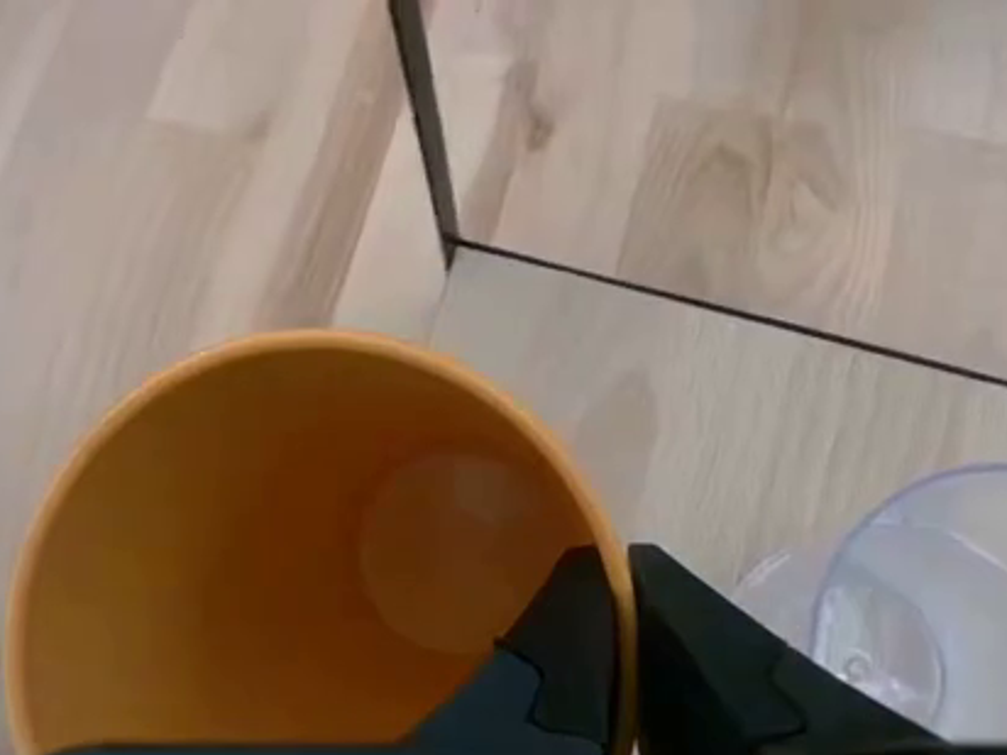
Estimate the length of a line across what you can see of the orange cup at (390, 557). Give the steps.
True size ~ 7.3 cm
Endpoints: (31, 538), (627, 571)
Size in pixels = sqrt((627 - 31)**2 + (571 - 538)**2) = 597 px
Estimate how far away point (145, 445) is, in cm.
10.3
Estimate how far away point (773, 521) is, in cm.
21.2
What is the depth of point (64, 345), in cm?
27.1
